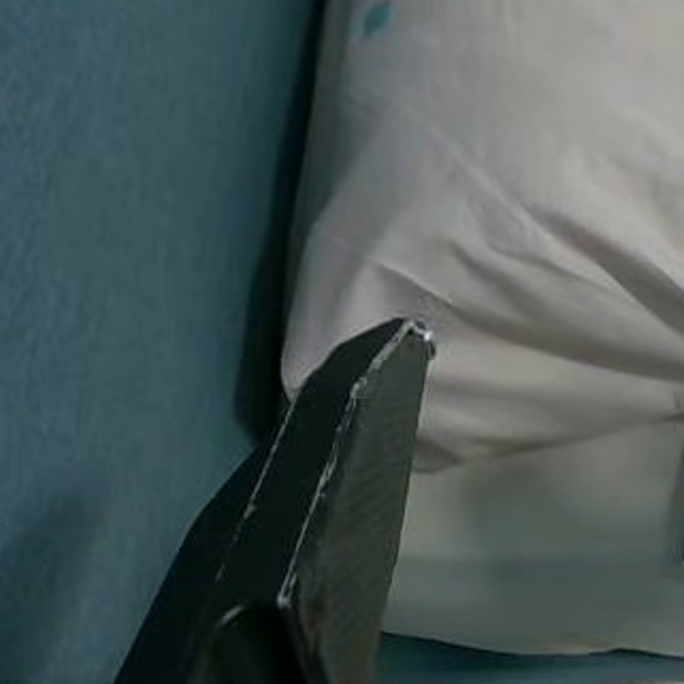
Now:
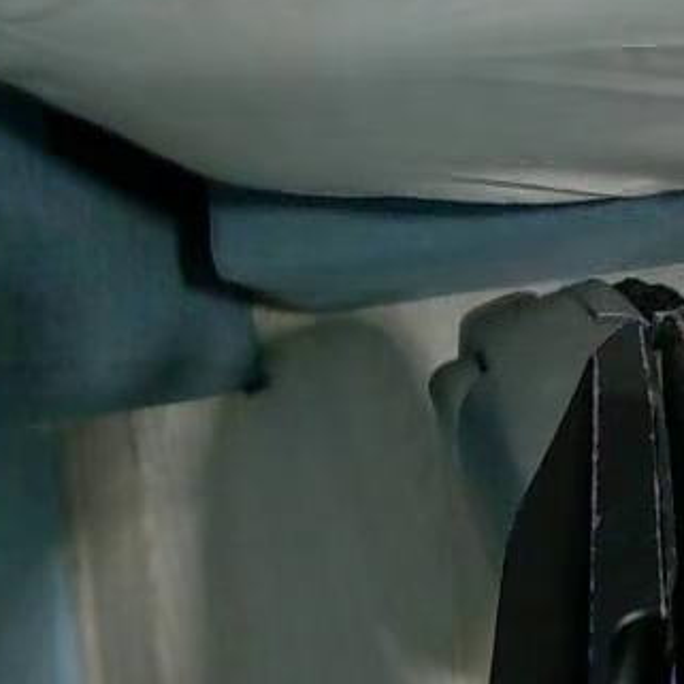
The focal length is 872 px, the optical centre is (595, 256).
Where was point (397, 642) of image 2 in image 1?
out of view
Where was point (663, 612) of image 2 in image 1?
on the gripper
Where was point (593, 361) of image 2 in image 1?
on the gripper
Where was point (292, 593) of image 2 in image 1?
out of view
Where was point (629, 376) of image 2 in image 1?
on the gripper
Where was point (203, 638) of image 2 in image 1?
out of view
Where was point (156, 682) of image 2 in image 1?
out of view
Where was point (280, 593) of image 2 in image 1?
out of view
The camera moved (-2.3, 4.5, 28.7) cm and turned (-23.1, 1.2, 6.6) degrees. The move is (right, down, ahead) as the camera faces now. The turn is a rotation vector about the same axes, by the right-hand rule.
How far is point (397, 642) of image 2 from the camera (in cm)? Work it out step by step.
Same point in image 1: out of view, so can't triangulate
Depth by eye ≈ 58.2 cm
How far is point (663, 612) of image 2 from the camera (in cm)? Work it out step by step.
Same point in image 1: it moves with the camera, so can't triangulate
Depth by eye ≈ 6.6 cm
